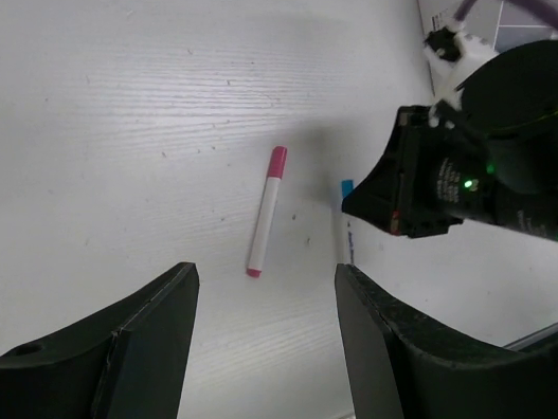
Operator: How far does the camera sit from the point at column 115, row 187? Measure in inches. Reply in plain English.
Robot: About 13.0 inches.
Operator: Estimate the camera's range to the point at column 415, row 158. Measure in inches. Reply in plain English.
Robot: I'd estimate 11.7 inches.
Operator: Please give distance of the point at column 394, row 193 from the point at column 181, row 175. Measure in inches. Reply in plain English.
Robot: roughly 6.9 inches
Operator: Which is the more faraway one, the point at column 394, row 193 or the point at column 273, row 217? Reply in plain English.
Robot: I think the point at column 273, row 217.
